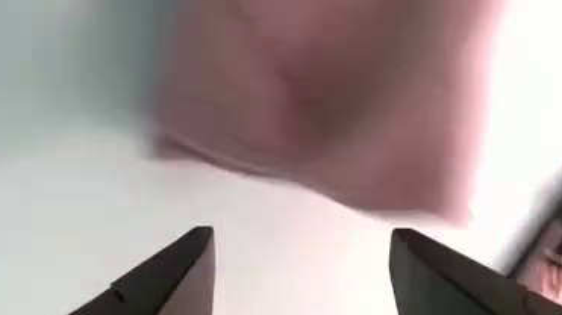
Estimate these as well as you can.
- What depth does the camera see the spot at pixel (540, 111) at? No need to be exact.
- about 0.41 m
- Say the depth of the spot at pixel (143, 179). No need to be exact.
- about 0.16 m
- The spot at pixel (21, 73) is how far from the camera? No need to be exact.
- about 0.12 m
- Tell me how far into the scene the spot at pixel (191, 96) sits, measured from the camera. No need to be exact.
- about 0.16 m
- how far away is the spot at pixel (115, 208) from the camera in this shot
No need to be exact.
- about 0.16 m
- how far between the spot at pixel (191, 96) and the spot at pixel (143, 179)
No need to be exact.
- about 0.03 m
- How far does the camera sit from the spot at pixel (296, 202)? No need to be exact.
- about 0.23 m
